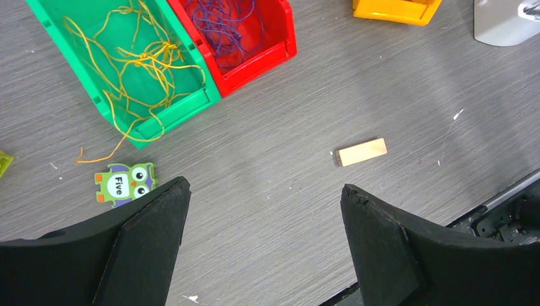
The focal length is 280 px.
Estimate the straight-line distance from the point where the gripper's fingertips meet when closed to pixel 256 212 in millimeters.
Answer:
246

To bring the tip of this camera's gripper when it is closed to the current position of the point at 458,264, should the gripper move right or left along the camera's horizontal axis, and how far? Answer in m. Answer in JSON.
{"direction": "right", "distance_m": 0.043}

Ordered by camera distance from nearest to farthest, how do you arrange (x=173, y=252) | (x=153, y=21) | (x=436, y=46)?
1. (x=173, y=252)
2. (x=153, y=21)
3. (x=436, y=46)

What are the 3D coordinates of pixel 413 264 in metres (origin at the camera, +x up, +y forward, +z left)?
(-0.030, 0.075, -0.039)

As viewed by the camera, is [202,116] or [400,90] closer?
[202,116]

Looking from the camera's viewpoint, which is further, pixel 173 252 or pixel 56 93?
pixel 56 93

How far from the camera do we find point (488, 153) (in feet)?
1.519

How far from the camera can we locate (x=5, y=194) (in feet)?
1.083

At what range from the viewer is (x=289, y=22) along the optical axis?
335mm

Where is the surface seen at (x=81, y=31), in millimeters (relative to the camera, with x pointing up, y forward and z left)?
(150, 336, 232)

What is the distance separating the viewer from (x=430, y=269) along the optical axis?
0.067 metres

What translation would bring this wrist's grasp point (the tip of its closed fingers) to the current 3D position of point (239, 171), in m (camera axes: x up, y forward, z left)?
(-0.006, 0.234, 0.040)

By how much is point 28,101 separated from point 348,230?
0.408 metres

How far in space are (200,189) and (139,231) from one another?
28.6 centimetres

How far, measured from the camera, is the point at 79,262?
2.46 inches

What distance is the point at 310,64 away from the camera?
0.409 m

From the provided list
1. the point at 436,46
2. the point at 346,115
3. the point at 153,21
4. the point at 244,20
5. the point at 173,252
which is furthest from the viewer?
the point at 436,46

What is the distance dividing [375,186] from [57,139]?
1.448ft

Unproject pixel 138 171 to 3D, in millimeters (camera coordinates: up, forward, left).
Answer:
(-23, 342, 164)

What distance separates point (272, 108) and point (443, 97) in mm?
289

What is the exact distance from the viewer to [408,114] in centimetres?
43.7

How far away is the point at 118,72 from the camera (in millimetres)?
355

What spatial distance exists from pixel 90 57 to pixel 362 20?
38.0 cm

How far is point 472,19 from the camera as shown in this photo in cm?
46.7

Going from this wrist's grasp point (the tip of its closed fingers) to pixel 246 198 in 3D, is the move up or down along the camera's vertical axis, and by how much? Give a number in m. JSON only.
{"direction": "down", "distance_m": 0.044}

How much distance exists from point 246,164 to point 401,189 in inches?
9.68

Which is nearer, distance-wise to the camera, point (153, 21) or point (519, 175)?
point (153, 21)
